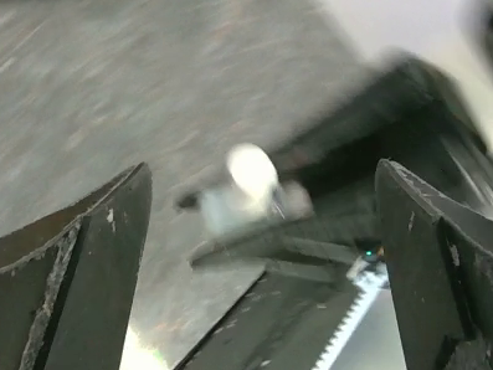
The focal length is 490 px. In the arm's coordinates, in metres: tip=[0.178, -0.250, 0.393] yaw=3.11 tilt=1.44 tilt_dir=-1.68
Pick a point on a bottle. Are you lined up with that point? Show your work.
Bottle: at (244, 188)
Where the gripper would land if it went straight down: (48, 322)
Error right in the image ≈ 0.012 m
Error up in the image ≈ 0.010 m
Image right, in the arm's axes = (cos(yaw), sin(yaw)) = (cos(3.11), sin(3.11)) = (-1.000, 0.032)
Image up, in the arm's axes = (-sin(yaw), cos(yaw)) = (-0.032, -1.000)
Move = error right × image right + error up × image up = 0.012 × (-1.000, 0.032) + 0.010 × (-0.032, -1.000) = (-0.012, -0.010) m
Target = tip + move = (0.178, -0.250) + (-0.012, -0.010) = (0.166, -0.260) m
Length of the move = √((-0.012)² + (-0.010)²) = 0.016 m
Lined up (within 0.02 m)? 0.016 < 0.02, so yes
